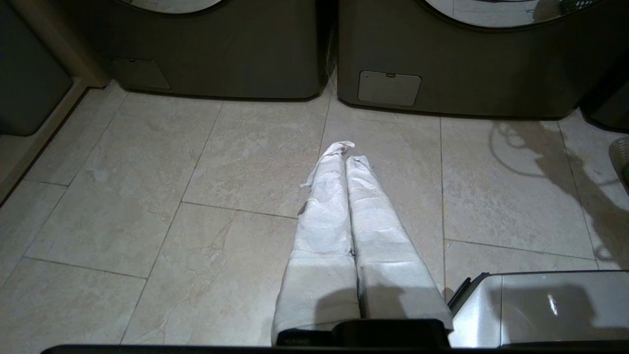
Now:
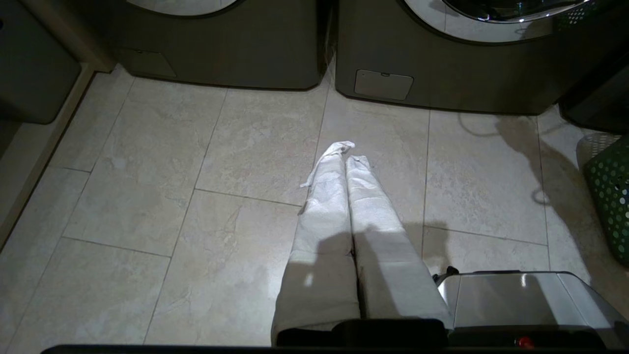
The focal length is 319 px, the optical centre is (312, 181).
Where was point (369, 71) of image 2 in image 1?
[373, 71]
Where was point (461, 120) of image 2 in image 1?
[475, 126]
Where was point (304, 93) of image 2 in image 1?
[304, 104]
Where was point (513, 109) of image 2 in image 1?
[532, 113]
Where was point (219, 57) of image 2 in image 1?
[214, 62]
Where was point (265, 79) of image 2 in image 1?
[262, 88]
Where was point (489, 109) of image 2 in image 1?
[506, 113]
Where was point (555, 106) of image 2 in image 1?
[577, 110]
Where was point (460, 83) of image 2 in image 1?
[472, 81]
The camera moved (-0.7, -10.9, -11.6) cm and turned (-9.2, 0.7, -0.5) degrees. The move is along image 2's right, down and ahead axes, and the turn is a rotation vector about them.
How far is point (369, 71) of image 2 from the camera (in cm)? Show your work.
Match in image 1: (373, 71)
Lens distortion: small
With the camera's turn undone = (373, 71) rotated by (9.2, -0.7, 0.5) degrees = (374, 11)
Shift in y = 11 − 71 = -60 px
Pixels from centre = 11 − 181 = -170 px
Depth = (focal length × move down − pixels from centre × move ahead) ÷ shift = (319 × (-10.9) − (-170) × (-11.6)) ÷ (-60) = (-3477.1 − 1972) ÷ (-60) = -5449.1 ÷ (-60) = 90.8 cm
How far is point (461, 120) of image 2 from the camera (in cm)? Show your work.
Match in image 1: (475, 126)
Lens distortion: small
With the camera's turn undone = (475, 126) rotated by (9.2, -0.7, 0.5) degrees = (477, 73)
Shift in y = 73 − 120 = -47 px
Pixels from centre = 73 − 181 = -108 px
Depth = (focal length × move down − pixels from centre × move ahead) ÷ shift = (319 × (-10.9) − (-108) × (-11.6)) ÷ (-47) = (-3477.1 − 1252.8) ÷ (-47) = -4729.9 ÷ (-47) = 100.6 cm
